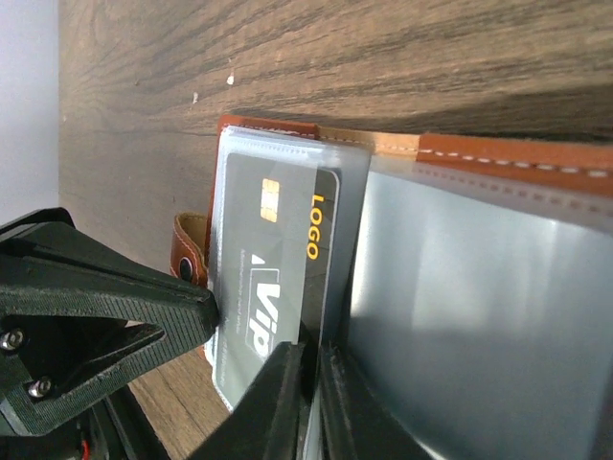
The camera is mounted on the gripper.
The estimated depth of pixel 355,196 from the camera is 7.9cm.
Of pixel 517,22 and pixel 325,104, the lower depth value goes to pixel 517,22.
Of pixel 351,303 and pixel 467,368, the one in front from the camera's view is pixel 467,368.
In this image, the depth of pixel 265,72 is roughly 12.8cm.
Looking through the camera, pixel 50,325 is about 13.4cm away.
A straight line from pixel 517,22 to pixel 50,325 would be 16.4cm long.
